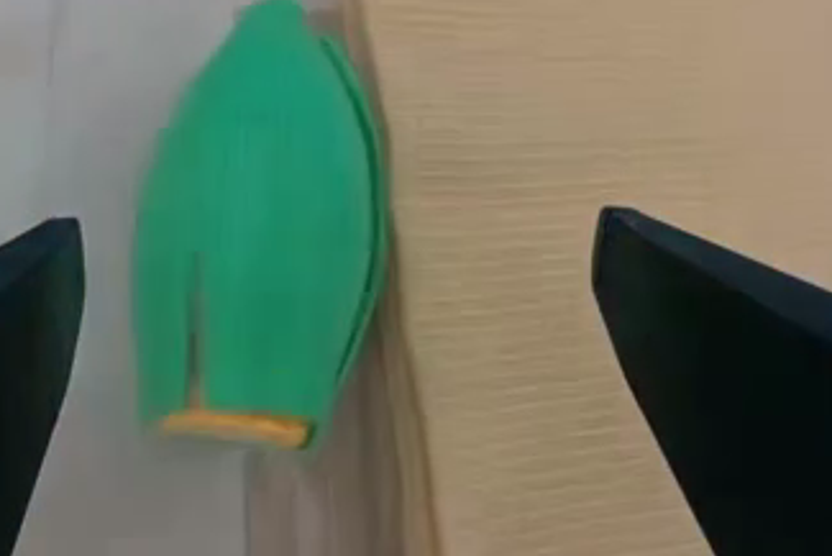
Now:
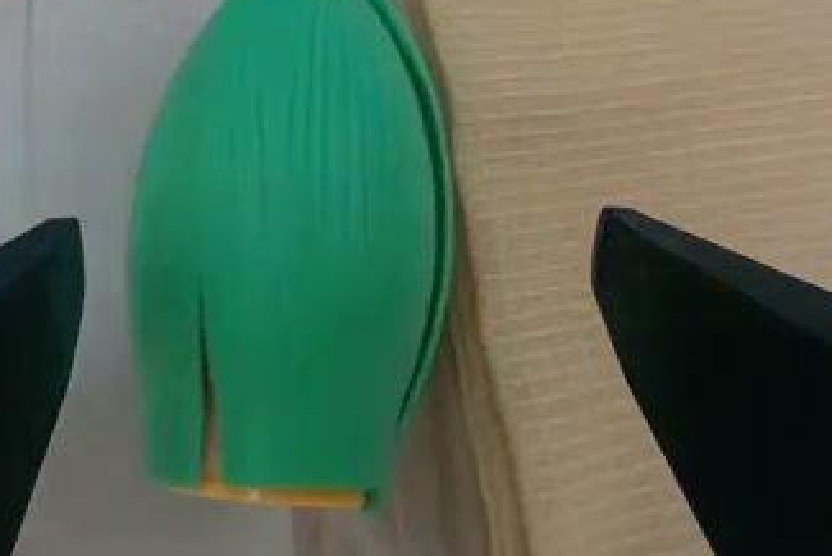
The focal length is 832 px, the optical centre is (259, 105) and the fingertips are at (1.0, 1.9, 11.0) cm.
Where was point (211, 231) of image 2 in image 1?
[204, 223]
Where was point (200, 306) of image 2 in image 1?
[190, 276]
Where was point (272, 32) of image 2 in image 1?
[257, 76]
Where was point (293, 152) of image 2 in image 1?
[270, 168]
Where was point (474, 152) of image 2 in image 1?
[408, 185]
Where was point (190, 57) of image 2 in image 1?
[192, 92]
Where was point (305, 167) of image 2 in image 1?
[279, 180]
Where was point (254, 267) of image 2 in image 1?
[235, 254]
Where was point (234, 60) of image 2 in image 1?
[227, 96]
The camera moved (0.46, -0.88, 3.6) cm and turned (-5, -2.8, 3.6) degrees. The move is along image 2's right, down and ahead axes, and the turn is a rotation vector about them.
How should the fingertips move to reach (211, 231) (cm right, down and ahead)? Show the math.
Match in image 1: (204, 223)
Lens distortion: small
Without the rotation = (204, 223) rotated by (5, 2.8, -3.6) degrees = (250, 151)
Shift in y = 151 - 231 = -80 px
Pixels from centre = 151 - 105 = 46 px
Depth = (focal length × move down - pixels from centre × move ahead) / shift = (832 × (-0.88) - 46 × 3.6) / (-80) = (-732.16 - 165.6) / (-80) = -897.76 / (-80) = 11.2 cm
Right of the camera = (x - centre x) × depth / focal length = (211 - 259) × 11.2 / 832 = -0.6 cm
Down from the camera = (y - centre y) × depth / focal length = (231 - 105) × 11.2 / 832 = 1.7 cm
From the fingertips = (right, down, depth) - fingertips = (-0.6, 1.7, 11.2) - (1.0, 1.9, 11.0) = (-1.6, -0.2, 0.2) cm
Would the fingertips close on that exact spot? yes
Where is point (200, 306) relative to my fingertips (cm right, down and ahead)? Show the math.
Match in image 1: (190, 276)
Lens distortion: small
Without the rotation = (190, 276) rotated by (5, 2.8, -3.6) degrees = (240, 204)
Shift in y = 204 - 306 = -102 px
Pixels from centre = 204 - 105 = 99 px
Depth = (focal length × move down - pixels from centre × move ahead) / shift = (832 × (-0.88) - 99 × 3.6) / (-102) = (-732.16 - 356.4) / (-102) = -1088.56 / (-102) = 10.7 cm
Right of the camera = (x - centre x) × depth / focal length = (200 - 259) × 10.7 / 832 = -0.8 cm
Down from the camera = (y - centre y) × depth / focal length = (306 - 105) × 10.7 / 832 = 2.6 cm
From the fingertips = (right, down, depth) - fingertips = (-0.8, 2.6, 10.7) - (1.0, 1.9, 11.0) = (-1.8, 0.7, -0.3) cm
Would the fingertips close on that exact spot? yes
